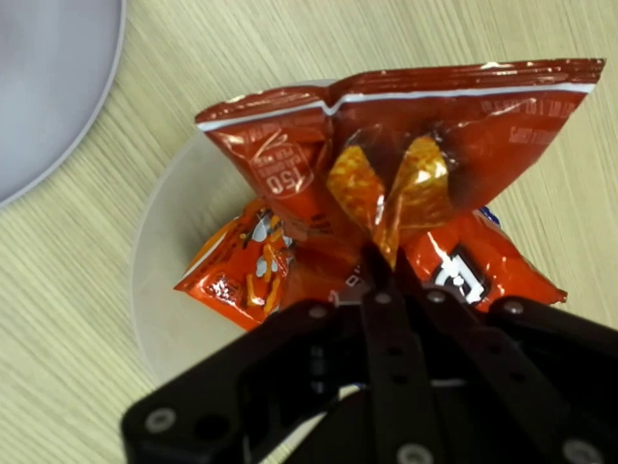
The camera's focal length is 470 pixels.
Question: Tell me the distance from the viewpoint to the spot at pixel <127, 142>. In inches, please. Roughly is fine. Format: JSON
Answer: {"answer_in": 11}

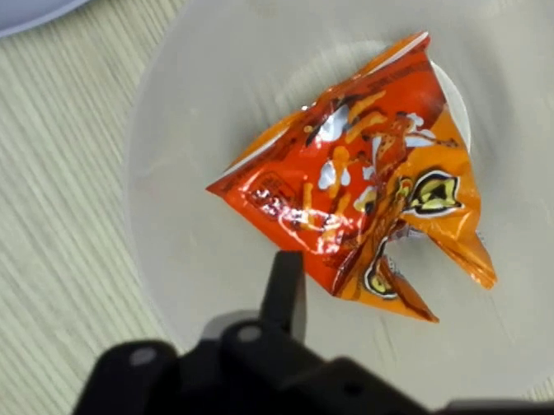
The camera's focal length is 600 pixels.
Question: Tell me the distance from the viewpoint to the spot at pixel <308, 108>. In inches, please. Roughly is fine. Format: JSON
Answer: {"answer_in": 10}

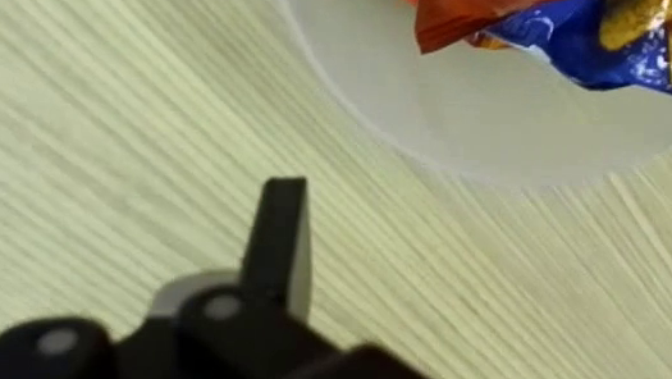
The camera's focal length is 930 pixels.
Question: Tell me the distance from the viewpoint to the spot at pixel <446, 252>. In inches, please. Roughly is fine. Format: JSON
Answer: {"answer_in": 16}

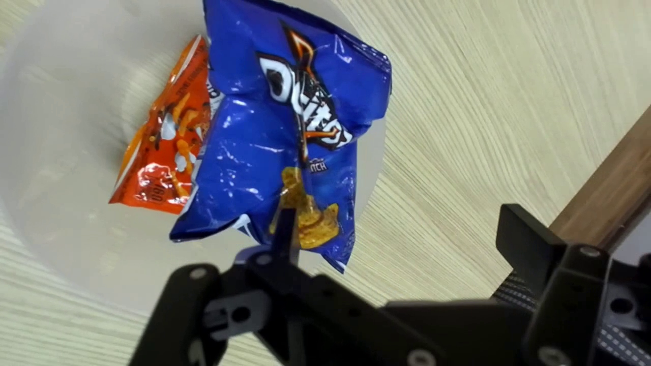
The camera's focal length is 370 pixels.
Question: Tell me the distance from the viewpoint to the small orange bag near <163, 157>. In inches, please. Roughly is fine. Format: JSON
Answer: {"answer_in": 9}

